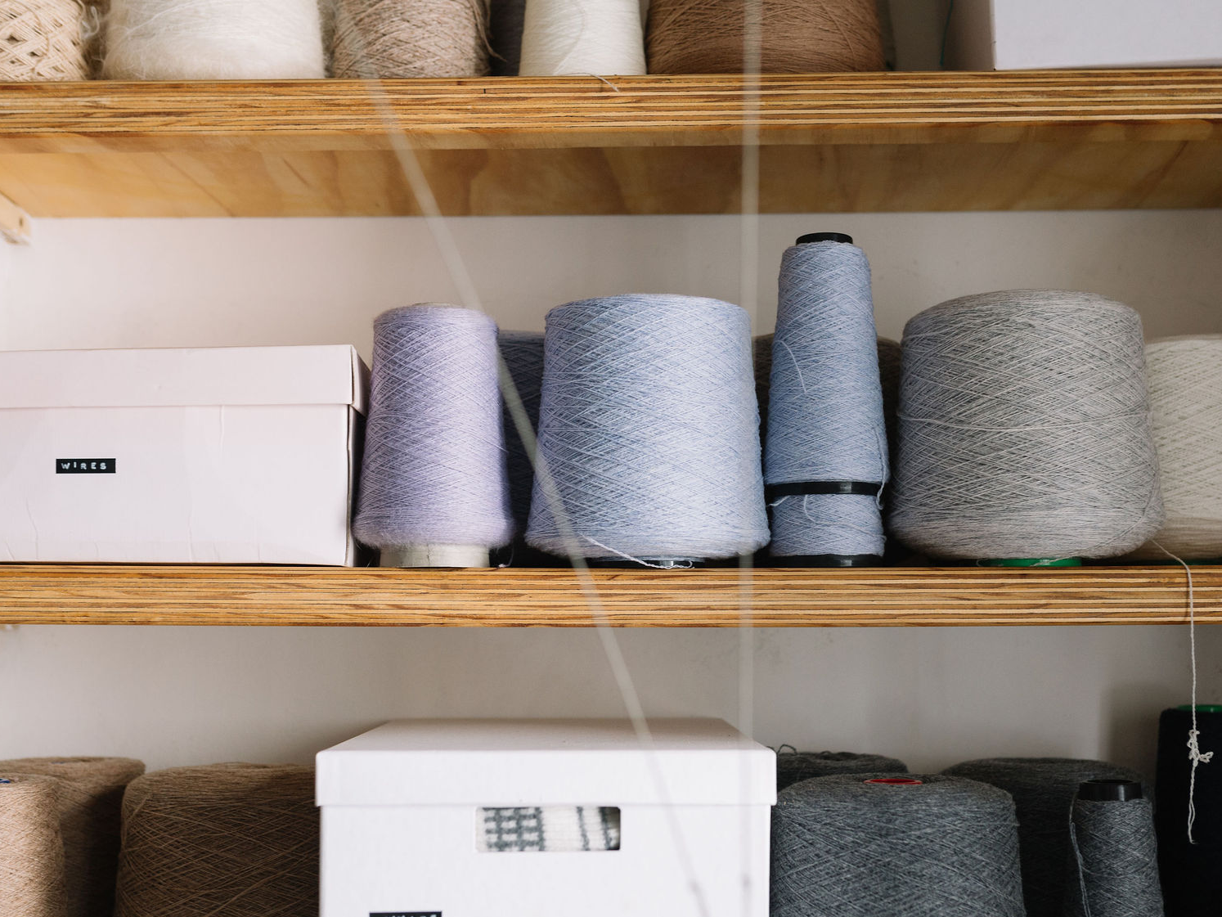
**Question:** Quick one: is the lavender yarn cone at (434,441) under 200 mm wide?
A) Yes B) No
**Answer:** A)

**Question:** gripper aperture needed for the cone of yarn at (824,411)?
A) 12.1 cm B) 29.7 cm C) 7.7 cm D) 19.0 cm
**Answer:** C)

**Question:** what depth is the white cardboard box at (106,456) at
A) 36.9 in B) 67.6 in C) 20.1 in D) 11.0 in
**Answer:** A)

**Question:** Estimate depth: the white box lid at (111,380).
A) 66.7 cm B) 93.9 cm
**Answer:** B)

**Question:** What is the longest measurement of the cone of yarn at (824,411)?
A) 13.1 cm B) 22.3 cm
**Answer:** B)

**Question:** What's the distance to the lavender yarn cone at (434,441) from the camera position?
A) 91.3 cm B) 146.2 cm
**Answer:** A)

